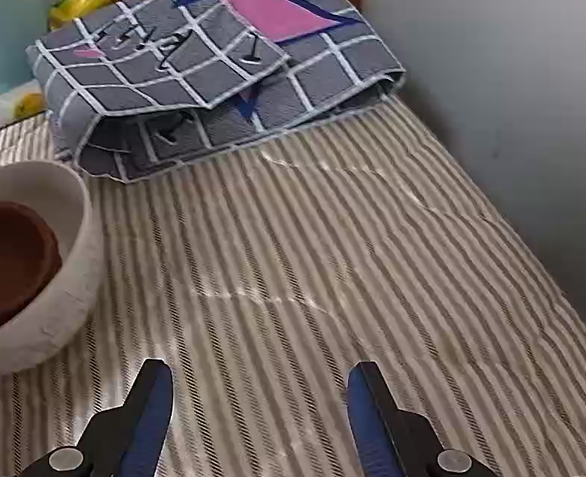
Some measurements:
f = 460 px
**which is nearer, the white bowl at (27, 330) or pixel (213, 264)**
white bowl at (27, 330)

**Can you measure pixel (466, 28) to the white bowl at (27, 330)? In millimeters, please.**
439

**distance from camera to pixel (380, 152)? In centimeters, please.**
30.9

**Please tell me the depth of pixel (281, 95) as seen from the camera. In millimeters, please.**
329

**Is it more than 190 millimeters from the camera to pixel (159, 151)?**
yes

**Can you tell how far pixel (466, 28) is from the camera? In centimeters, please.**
39.6

